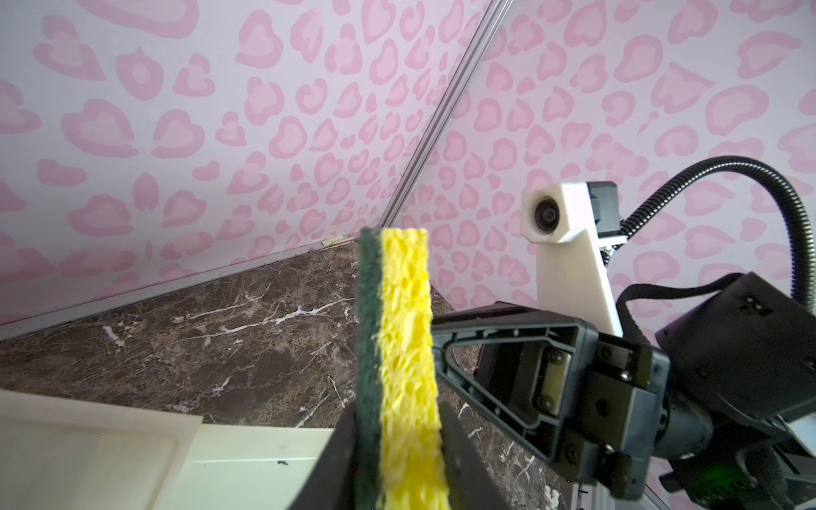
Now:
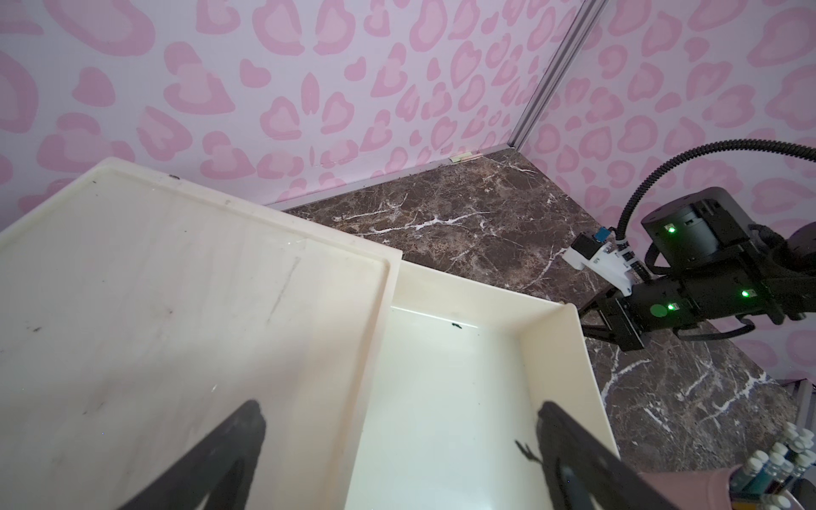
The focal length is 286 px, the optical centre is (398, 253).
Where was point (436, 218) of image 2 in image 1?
[300, 309]
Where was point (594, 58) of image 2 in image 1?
[437, 173]
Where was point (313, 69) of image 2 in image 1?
[151, 169]
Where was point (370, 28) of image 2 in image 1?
[223, 139]
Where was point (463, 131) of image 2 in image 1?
[333, 219]
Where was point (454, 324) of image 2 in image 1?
[280, 462]
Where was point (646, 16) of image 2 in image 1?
[466, 153]
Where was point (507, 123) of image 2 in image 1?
[375, 212]
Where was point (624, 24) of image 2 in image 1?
[453, 154]
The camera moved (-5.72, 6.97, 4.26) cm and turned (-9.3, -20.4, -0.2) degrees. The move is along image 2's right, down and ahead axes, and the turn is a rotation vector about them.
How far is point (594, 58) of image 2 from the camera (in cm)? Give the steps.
In image 1: (437, 173)
Lens distortion: small, but non-square pixels can throw off triangulation
Depth ~ 62.9 cm
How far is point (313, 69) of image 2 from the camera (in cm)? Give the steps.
In image 1: (151, 169)
Lens distortion: small, but non-square pixels can throw off triangulation
Depth ~ 39.4 cm
